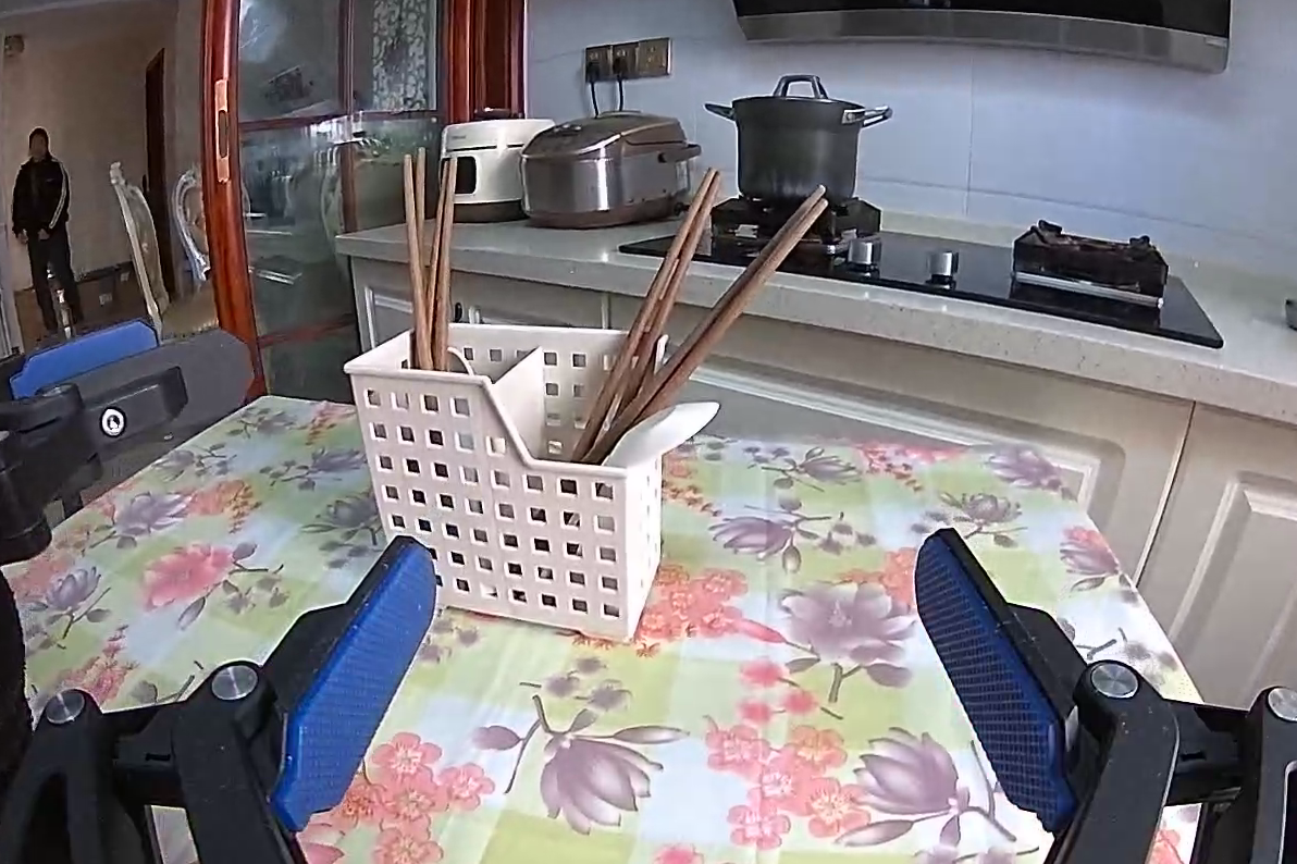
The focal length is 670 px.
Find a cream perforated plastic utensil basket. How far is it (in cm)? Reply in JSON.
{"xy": [525, 533], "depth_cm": 31.8}
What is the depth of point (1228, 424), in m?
0.495
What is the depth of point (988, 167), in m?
1.089
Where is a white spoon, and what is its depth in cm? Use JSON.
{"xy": [676, 426], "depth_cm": 29.1}
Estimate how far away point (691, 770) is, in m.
0.255
